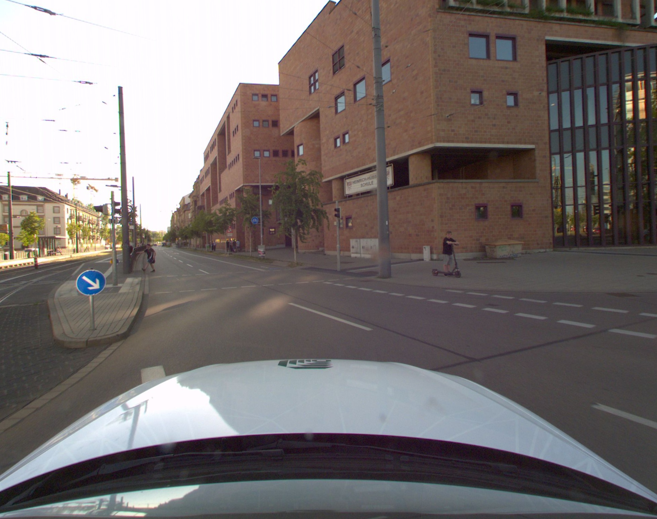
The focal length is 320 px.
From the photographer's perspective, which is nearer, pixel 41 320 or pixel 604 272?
pixel 41 320

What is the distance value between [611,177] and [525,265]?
10565 millimetres

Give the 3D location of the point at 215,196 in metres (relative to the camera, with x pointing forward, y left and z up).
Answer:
(61.81, 22.63, 12.33)

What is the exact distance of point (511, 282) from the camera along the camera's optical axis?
11295 millimetres

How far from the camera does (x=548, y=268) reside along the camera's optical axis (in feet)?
47.0

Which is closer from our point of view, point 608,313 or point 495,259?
point 608,313

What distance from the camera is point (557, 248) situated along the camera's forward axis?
2143 centimetres

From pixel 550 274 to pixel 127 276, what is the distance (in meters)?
18.9

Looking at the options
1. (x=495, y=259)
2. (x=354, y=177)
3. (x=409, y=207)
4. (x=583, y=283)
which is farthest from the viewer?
(x=354, y=177)

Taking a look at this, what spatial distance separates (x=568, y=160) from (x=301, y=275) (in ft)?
69.7

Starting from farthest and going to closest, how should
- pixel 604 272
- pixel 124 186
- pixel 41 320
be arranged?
1. pixel 124 186
2. pixel 604 272
3. pixel 41 320

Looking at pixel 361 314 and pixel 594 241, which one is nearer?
pixel 361 314

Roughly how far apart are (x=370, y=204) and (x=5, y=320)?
2024 cm

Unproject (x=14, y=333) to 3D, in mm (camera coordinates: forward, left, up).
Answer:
(5800, 6025, -1408)

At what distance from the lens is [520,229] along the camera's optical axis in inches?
796

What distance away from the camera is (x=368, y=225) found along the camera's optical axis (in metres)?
23.7

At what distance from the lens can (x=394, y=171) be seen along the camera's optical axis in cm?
2463

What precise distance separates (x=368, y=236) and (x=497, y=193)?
839 cm

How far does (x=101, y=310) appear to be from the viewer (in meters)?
7.11

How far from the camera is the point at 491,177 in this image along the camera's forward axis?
73.5 ft

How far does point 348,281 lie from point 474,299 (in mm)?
5308

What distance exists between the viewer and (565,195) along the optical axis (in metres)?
21.0

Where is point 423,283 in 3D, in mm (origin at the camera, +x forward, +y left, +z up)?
(11832, -3275, -815)
